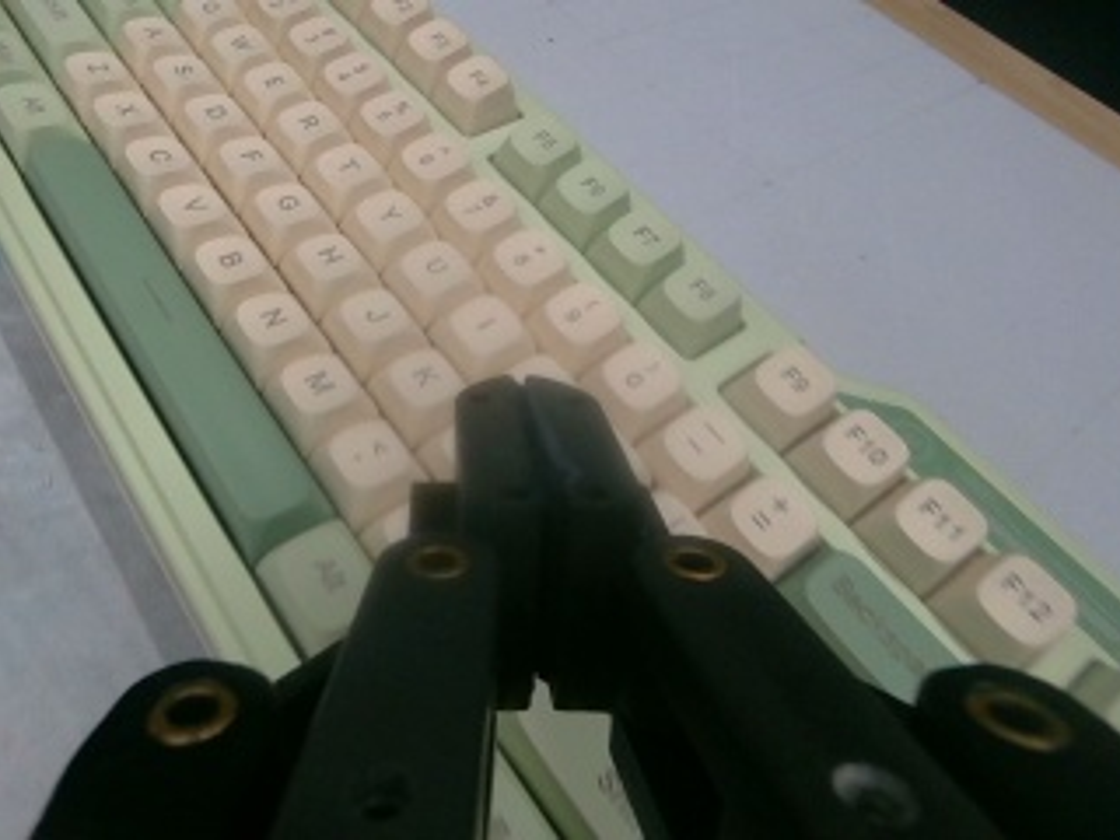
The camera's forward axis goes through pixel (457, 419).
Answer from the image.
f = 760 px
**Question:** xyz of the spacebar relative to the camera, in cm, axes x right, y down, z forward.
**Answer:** (-3.7, 1.1, 13.8)

